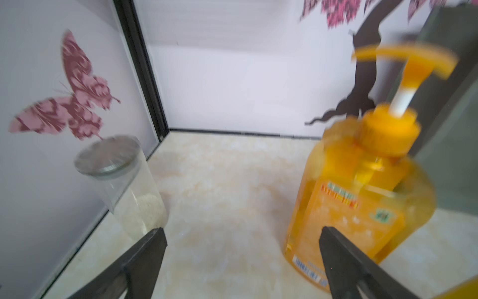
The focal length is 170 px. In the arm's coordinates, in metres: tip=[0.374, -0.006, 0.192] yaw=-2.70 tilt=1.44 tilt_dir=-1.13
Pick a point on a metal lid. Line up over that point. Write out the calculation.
Metal lid: at (108, 155)
Going straight down, the gripper lands: below the image
Gap right in the image ≈ -0.157 m
Gap up in the image ≈ 0.105 m
Image right, in the arm's axes = (cos(yaw), sin(yaw)) = (cos(-2.70), sin(-2.70)) = (-0.904, -0.427)
Image up, in the arm's axes = (-sin(yaw), cos(yaw)) = (0.427, -0.904)
Move = gap right × image right + gap up × image up = -0.157 × (-0.904, -0.427) + 0.105 × (0.427, -0.904) = (0.187, -0.028) m
Target = tip + move = (0.374, -0.006) + (0.187, -0.028) = (0.561, -0.034) m
Distance to move = √(0.187² + (-0.028)²) = 0.189 m
Already lined up (within 0.02 m)? 0.189 ≥ 0.02, so no
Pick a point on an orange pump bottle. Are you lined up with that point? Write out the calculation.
Orange pump bottle: at (362, 186)
Going straight down, the gripper lands: below the image
Gap right in the image ≈ 0.093 m
Gap up in the image ≈ 0.038 m
Image right, in the arm's axes = (cos(yaw), sin(yaw)) = (cos(-2.70), sin(-2.70)) = (-0.904, -0.427)
Image up, in the arm's axes = (-sin(yaw), cos(yaw)) = (0.427, -0.904)
Move = gap right × image right + gap up × image up = 0.093 × (-0.904, -0.427) + 0.038 × (0.427, -0.904) = (-0.068, -0.074) m
Target = tip + move = (0.374, -0.006) + (-0.068, -0.074) = (0.306, -0.080) m
Distance to move = √((-0.068)² + (-0.074)²) = 0.100 m
Lined up (within 0.02 m)? 0.100 ≥ 0.02, so no
